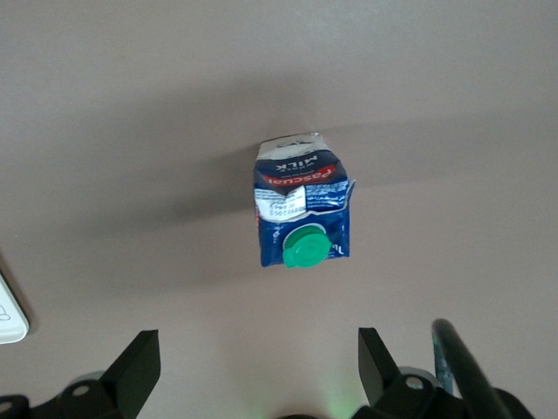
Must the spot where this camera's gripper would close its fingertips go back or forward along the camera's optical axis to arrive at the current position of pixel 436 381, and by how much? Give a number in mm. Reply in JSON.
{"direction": "back", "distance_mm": 52}

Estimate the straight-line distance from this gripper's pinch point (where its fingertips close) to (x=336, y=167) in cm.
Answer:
14.3

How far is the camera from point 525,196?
0.439 meters

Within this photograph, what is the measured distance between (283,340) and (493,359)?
1.174 ft

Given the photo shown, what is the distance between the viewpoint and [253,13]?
35.3 cm

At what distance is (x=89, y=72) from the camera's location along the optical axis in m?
0.378

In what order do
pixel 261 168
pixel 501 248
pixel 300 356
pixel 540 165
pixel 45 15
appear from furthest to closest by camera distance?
pixel 300 356, pixel 501 248, pixel 540 165, pixel 45 15, pixel 261 168

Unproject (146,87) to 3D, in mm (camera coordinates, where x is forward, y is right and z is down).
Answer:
(385, -154, -141)

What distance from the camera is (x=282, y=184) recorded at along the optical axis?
0.242 meters

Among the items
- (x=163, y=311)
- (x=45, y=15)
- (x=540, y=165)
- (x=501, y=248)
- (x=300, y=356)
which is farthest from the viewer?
(x=300, y=356)

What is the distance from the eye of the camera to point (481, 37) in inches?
14.23

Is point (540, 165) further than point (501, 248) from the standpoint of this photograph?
No

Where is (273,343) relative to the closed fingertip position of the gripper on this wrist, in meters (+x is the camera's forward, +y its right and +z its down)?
(0.389, -0.002, 0.158)

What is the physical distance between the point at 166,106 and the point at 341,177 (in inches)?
10.22

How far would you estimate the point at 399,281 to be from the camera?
1.635 feet

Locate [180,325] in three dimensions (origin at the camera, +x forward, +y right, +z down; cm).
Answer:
(53.6, -16.1, 18.2)

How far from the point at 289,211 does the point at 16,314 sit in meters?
0.531

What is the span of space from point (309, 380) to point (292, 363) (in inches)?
2.04

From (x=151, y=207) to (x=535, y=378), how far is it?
700 mm

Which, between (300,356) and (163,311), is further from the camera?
(300,356)

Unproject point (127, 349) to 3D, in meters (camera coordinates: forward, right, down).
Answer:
(0.129, -0.059, 0.054)

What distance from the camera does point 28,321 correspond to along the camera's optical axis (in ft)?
1.746

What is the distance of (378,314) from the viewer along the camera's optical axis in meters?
0.526

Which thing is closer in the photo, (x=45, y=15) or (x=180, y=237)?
(x=45, y=15)

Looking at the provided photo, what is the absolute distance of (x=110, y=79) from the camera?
1.251ft

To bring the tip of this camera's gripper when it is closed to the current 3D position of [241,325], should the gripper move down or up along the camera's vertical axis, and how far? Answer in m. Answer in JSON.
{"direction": "down", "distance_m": 0.122}

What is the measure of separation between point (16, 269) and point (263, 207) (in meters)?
0.470
